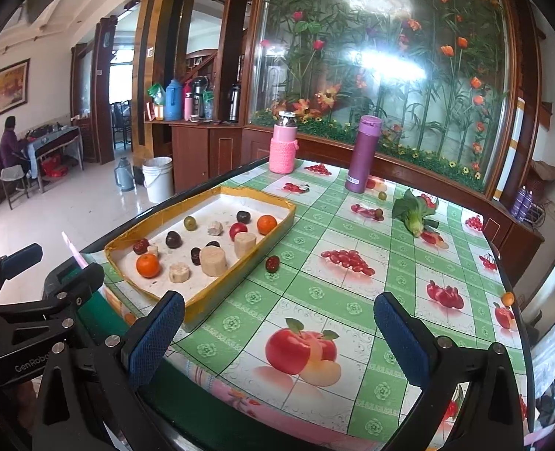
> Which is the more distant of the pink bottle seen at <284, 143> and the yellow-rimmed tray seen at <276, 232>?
The pink bottle.
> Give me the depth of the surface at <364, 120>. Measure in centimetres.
About 52.2 cm.
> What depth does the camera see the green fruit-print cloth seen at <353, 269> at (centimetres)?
About 35.0 cm.
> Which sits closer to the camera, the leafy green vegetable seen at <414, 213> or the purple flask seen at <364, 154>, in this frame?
The leafy green vegetable.
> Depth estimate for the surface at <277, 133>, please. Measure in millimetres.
About 614 mm.
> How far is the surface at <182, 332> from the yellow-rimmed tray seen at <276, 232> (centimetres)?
About 20.1 cm.
